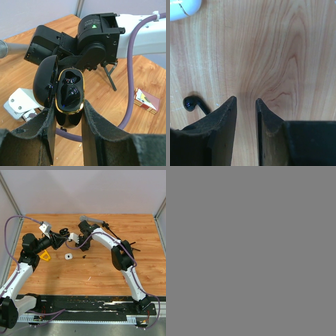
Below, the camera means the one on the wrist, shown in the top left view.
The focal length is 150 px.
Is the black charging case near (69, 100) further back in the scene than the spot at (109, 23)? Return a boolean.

False

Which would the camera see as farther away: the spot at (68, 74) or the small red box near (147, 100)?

small red box near (147, 100)

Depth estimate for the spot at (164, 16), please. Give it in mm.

246

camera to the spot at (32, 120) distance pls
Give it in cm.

9.1

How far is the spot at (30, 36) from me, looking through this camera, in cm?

65.0

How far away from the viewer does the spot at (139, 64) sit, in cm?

72.7

